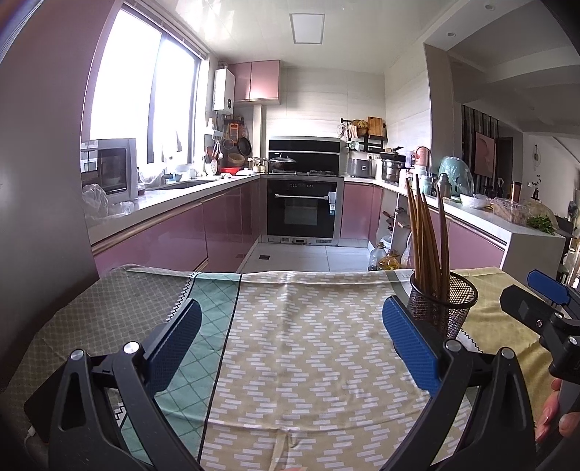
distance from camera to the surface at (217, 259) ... 1354 mm.
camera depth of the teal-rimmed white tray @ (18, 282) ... No teal-rimmed white tray in this image.
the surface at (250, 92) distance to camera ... 2353 mm.
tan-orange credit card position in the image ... Tan-orange credit card not visible.
